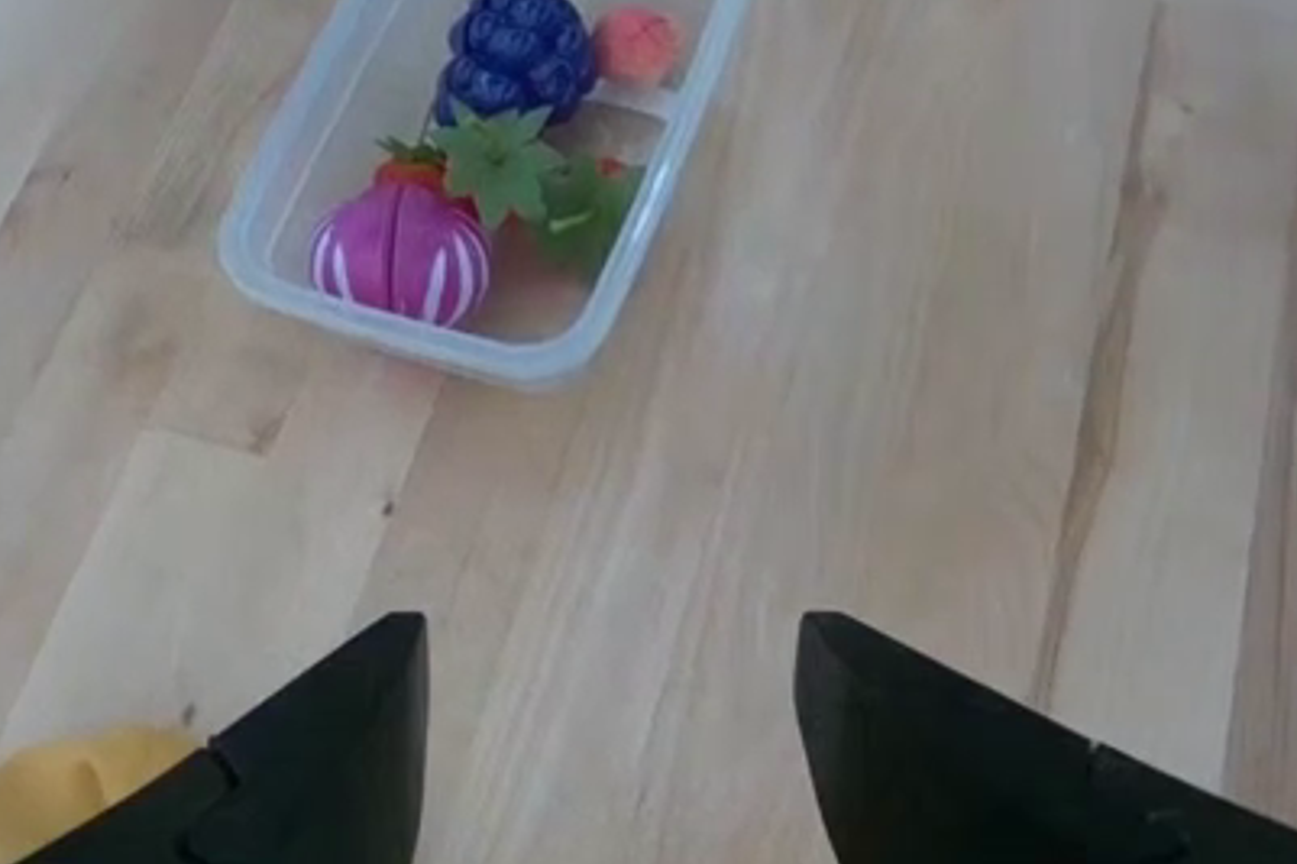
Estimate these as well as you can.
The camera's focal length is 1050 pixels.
Seen from the camera, the small pink fruit at <399, 250> lies at a depth of 0.298 metres.
Measured across, the small pink fruit at <399, 250> comes to 0.051 metres.
